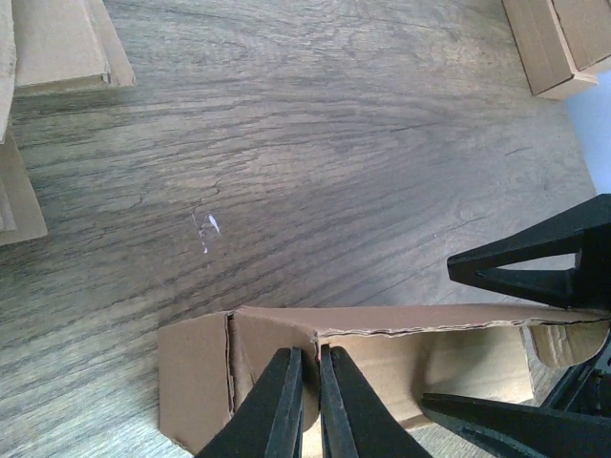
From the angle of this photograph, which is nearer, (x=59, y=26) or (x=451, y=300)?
(x=59, y=26)

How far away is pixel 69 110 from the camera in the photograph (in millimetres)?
194

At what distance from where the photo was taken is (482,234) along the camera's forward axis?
37.8cm

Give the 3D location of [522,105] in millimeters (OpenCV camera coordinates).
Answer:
(286, -170, 497)

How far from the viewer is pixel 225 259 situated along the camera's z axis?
0.733ft

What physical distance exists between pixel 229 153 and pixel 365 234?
118 mm

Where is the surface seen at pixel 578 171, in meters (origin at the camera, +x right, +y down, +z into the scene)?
(0.403, -0.092, 0.555)

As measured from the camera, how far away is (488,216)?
39.2 centimetres

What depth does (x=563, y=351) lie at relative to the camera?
170mm

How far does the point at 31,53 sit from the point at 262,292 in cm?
16.4

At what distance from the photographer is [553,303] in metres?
0.191

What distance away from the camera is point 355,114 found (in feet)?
1.029

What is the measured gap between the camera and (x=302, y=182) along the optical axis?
10.52 inches

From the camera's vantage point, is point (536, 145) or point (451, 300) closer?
point (451, 300)

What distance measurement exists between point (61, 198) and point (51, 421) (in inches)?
4.02

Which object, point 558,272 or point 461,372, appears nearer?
point 461,372

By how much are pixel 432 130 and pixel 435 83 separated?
6.0 cm

